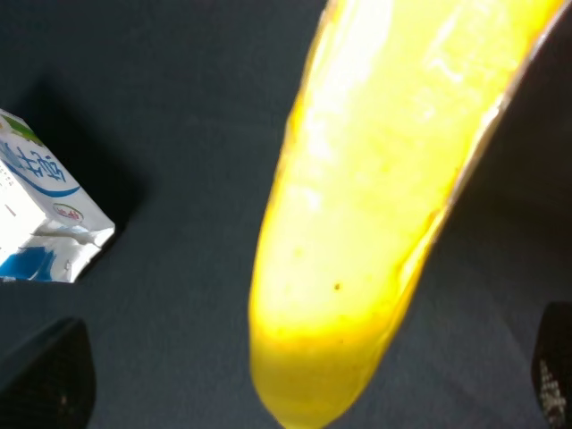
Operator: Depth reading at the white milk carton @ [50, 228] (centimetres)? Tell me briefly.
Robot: Estimated at 24.8cm.
